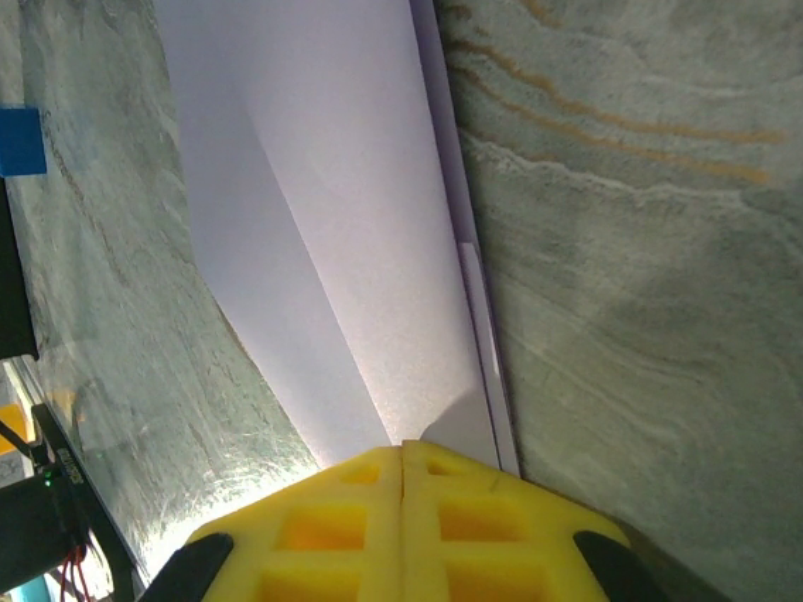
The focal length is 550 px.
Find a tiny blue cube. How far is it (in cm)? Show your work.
Pixel: (10, 150)
Opposite edges: (2, 106), (11, 175)
Size in the image = sqrt((11 - 2)**2 + (175 - 106)**2) = 70 px
Physical size ~ 3.2 cm
Depth = focal length * physical size / size in the image = 550 * 3.2 / 70 = 25.1 cm
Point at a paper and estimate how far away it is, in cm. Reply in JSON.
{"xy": [325, 228], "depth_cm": 10.0}
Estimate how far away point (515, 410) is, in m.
0.078
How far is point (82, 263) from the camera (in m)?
0.253
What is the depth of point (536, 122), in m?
0.067
